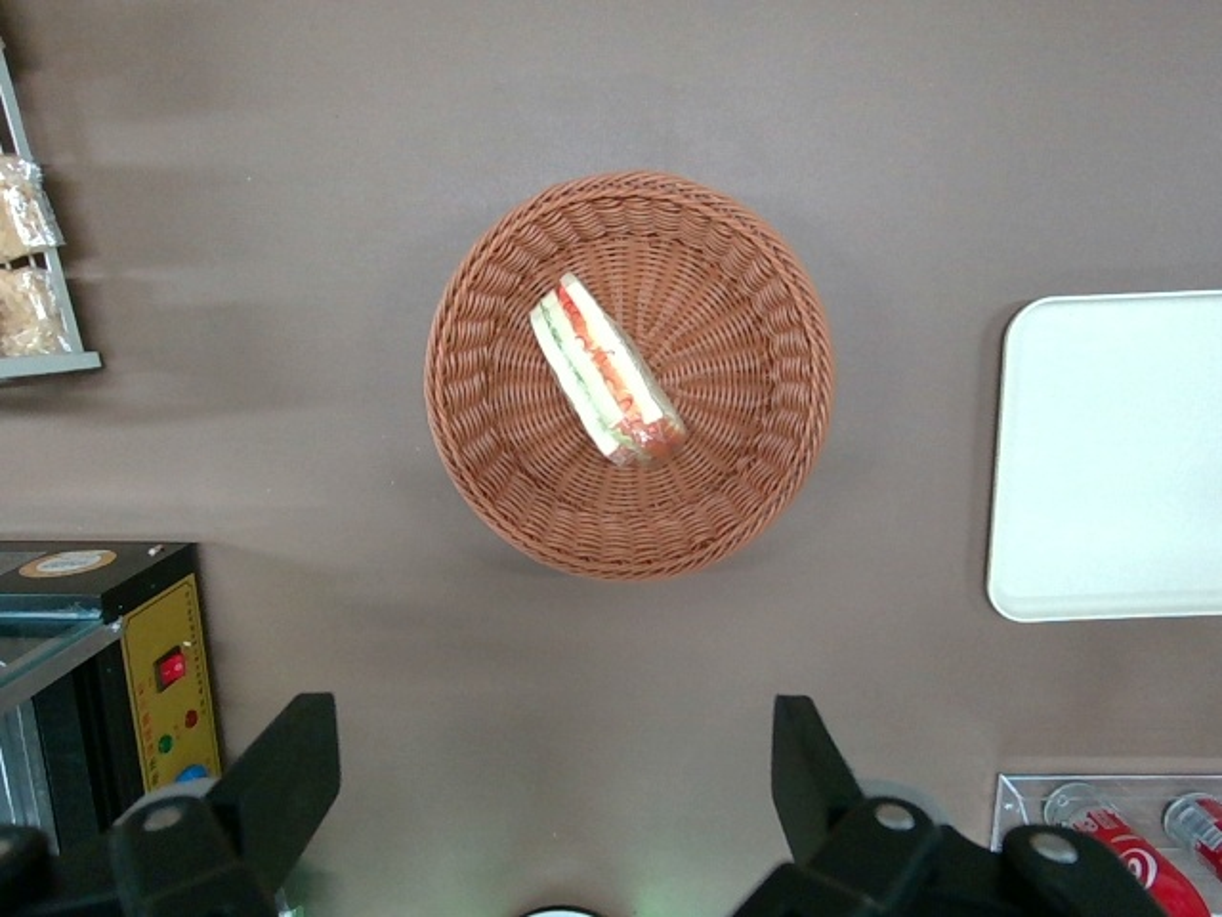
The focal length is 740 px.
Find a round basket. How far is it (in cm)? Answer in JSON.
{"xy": [764, 459], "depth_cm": 56.6}
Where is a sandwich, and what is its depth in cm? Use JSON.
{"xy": [606, 371], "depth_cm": 48.4}
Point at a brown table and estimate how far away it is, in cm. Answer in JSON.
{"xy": [953, 153], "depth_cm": 54.6}
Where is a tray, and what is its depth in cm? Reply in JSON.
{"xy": [1117, 459], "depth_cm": 59.3}
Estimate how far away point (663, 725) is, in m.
0.655
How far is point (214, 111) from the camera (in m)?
0.547
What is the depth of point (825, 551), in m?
0.617
